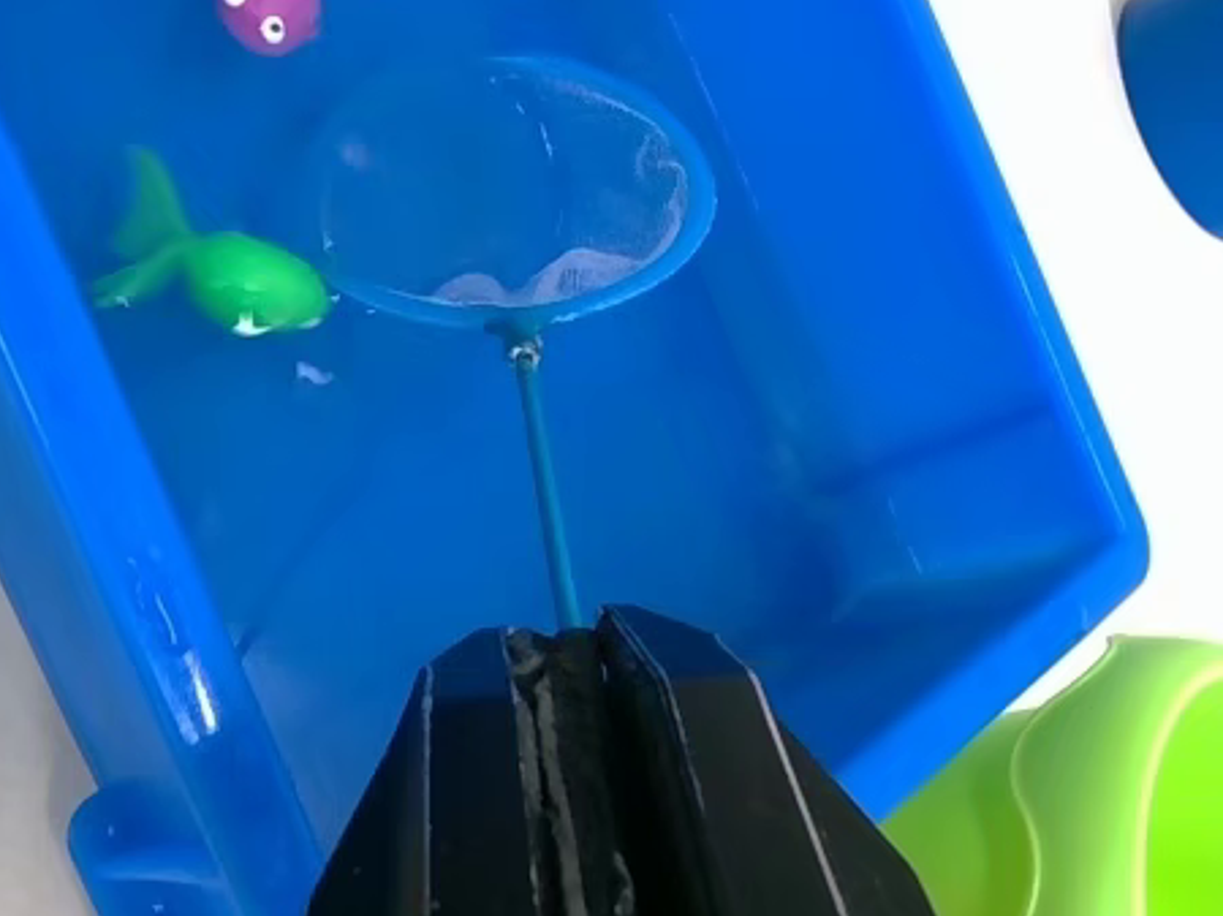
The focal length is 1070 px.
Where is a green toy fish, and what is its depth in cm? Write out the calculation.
Location: (245, 281)
Endpoints: (122, 228), (322, 280)
Apparent span = sqrt((322 - 122)^2 + (280 - 228)^2) = 207 px
True span: about 3.2 cm
Distance from the camera = focal length * true span / apparent span = 1070 * 3.2 / 207 = 16.5 cm
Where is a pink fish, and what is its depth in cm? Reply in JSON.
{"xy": [286, 23], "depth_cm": 18.1}
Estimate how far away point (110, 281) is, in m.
0.160
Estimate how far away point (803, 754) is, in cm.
6.8
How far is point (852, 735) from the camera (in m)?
0.177
